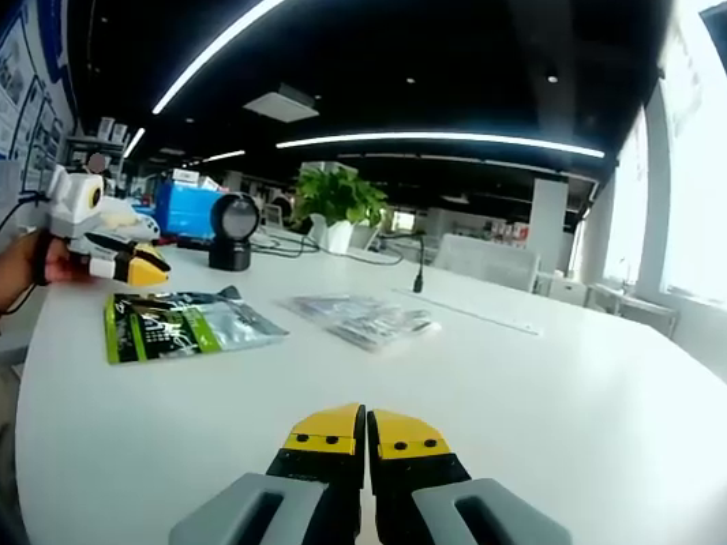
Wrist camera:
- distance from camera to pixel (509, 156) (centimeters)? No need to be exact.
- 407 cm from the camera.
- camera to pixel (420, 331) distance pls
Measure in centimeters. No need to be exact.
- It's 32 cm away.
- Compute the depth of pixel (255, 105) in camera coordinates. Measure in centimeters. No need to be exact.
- 375 cm or so.
